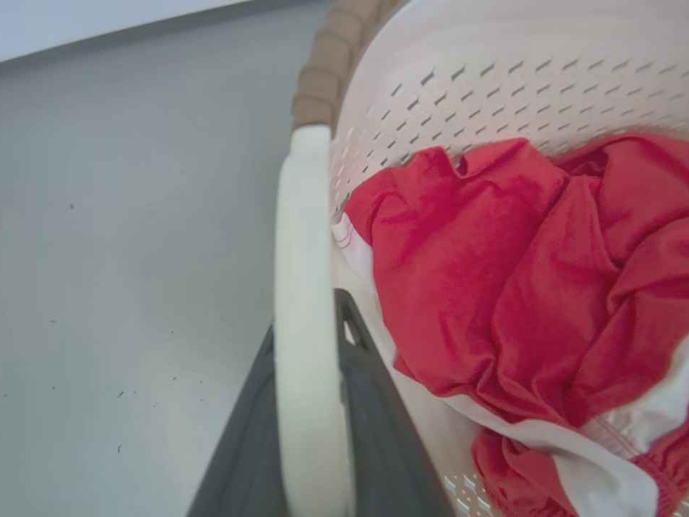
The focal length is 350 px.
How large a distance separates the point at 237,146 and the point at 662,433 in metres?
0.269

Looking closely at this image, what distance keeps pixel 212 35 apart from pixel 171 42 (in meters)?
0.026

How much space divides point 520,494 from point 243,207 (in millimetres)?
219

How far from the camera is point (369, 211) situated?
0.196 m

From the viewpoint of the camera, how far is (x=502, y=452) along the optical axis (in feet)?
0.577

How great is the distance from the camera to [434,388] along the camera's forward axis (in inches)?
7.42

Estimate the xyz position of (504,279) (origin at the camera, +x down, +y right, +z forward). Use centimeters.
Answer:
(1.2, 8.7, 19.8)

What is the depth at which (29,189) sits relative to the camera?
0.200m

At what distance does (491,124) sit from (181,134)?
0.606 ft

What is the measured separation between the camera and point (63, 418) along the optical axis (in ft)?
0.631

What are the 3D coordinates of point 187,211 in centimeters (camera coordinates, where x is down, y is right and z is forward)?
(-3.0, -10.0, 22.1)

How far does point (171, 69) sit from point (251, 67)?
0.052m

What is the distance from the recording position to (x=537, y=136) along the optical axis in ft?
0.668

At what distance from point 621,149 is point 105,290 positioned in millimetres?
305

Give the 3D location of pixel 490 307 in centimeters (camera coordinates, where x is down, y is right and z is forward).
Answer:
(2.7, 7.8, 19.5)

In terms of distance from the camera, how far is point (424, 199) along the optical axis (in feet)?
0.652

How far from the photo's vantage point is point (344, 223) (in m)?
0.190

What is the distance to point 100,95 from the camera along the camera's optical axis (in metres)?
0.215
